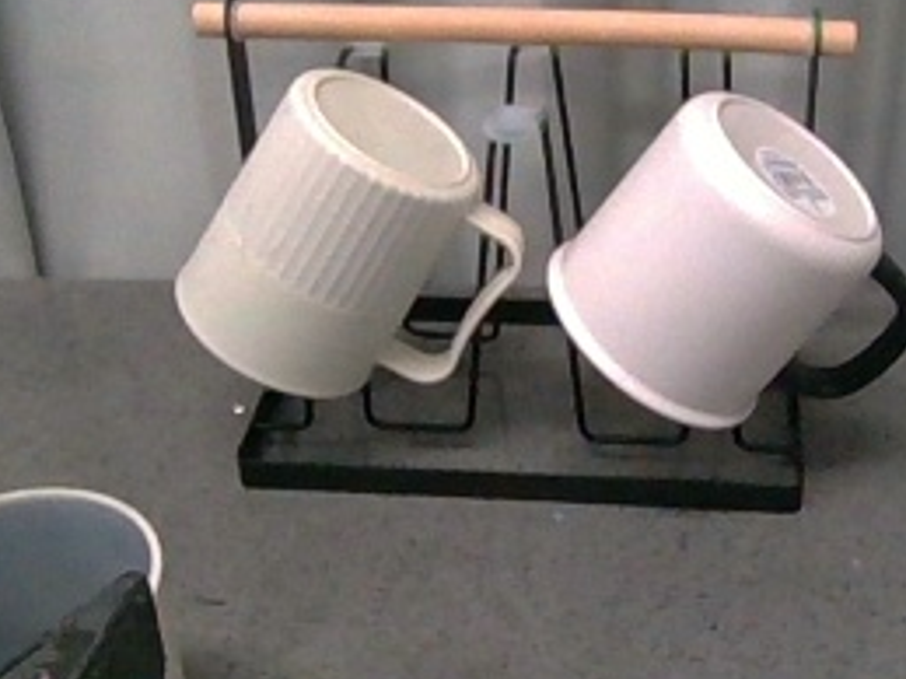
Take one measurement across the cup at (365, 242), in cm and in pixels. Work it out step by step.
Real span ≈ 11.6 cm
Endpoints: (276, 390), (440, 121)
Span in pixels = √((440 - 276)² + (390 - 121)²) = 315 px
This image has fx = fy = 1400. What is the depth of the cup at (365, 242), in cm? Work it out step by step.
Depth = focal length · real span / span in pixels = 1400 · 11.6 / 315 = 51.6 cm
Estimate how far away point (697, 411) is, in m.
0.494
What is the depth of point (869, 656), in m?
0.482
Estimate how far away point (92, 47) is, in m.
0.662
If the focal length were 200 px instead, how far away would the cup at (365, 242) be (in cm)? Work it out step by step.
Depth = focal length · real span / span in pixels = 200 · 11.6 / 315 = 7.4 cm
